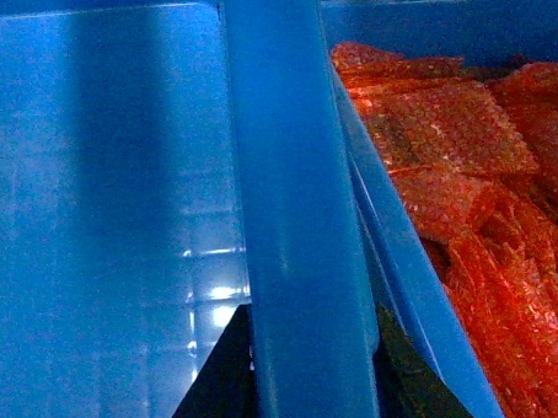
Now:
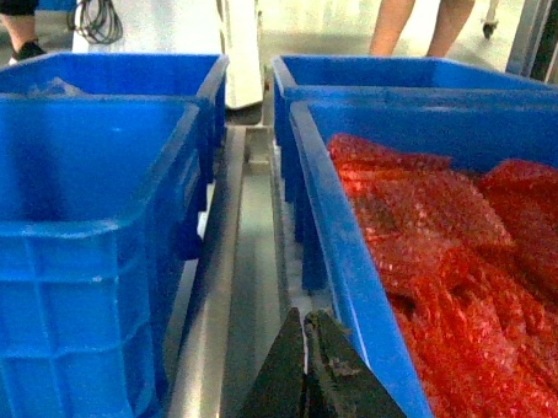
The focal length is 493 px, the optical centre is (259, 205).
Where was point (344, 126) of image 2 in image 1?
[346, 26]
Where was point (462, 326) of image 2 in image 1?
[506, 293]
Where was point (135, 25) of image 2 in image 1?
out of view
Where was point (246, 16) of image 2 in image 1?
out of view
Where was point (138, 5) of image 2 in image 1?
out of view
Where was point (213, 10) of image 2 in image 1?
out of view
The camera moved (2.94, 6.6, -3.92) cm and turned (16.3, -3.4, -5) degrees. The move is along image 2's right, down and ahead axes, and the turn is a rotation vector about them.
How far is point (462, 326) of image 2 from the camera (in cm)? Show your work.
Match in image 1: (506, 293)
Lens distortion: small
With the camera's turn undone = (506, 293) rotated by (-16.3, 3.4, 5) degrees = (557, 483)
Parallax in y = 483 - 326 = 157 px
Pixels from centre = 483 - 205 = 278 px
Depth = (focal length × move down - pixels from centre × move ahead) / parallax = (493 × 6.6 - 278 × (-3.92)) / 157 = (3253.8 - (-1089.76)) / 157 = 4343.56 / 157 = 27.7 cm
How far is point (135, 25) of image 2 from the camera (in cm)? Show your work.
Match in image 1: out of view, so can't triangulate
Depth ≈ 122.7 cm
